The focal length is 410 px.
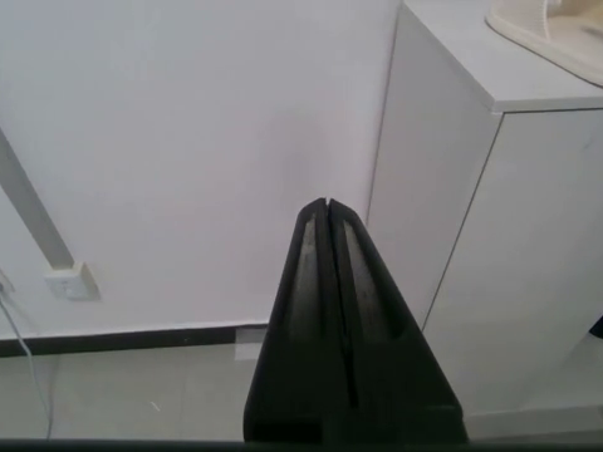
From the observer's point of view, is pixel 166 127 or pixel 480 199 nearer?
pixel 480 199

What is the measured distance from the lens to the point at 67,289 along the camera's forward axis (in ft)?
2.09

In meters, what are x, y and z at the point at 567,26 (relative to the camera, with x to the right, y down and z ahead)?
(0.193, -0.145, 0.302)

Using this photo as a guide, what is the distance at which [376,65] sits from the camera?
1.556 ft

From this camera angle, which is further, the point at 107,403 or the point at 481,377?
the point at 107,403

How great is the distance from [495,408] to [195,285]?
51.7 centimetres

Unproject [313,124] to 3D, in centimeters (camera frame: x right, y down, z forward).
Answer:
(1.4, -12.7, 51.8)

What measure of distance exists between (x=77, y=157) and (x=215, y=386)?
470 mm

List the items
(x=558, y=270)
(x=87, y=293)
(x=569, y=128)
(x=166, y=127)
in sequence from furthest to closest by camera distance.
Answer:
(x=87, y=293), (x=166, y=127), (x=558, y=270), (x=569, y=128)

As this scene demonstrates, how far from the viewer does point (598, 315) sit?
1.494ft

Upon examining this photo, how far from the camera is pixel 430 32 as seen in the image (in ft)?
1.15

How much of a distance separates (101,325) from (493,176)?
705 mm

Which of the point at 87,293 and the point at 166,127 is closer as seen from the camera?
the point at 166,127

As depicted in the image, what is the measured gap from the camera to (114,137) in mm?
499

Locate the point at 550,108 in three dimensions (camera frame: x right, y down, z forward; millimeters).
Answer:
(156, -74, 260)

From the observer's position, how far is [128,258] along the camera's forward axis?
2.073ft

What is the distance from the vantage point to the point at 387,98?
1.596 feet

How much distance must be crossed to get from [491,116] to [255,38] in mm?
283

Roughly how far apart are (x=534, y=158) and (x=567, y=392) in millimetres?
565

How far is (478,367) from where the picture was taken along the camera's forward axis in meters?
0.51

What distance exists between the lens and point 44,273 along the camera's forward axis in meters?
0.61

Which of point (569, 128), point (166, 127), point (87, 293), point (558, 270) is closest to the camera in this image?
point (569, 128)

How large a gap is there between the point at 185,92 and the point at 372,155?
0.25m
